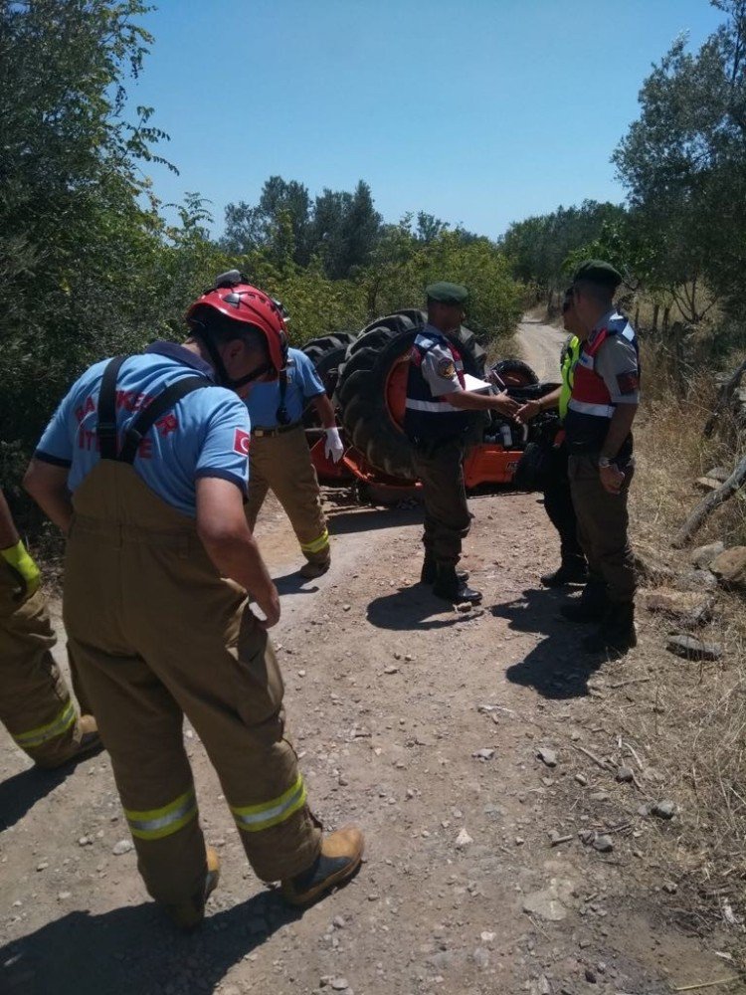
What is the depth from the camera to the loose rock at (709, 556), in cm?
503.1
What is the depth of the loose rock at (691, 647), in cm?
393.8
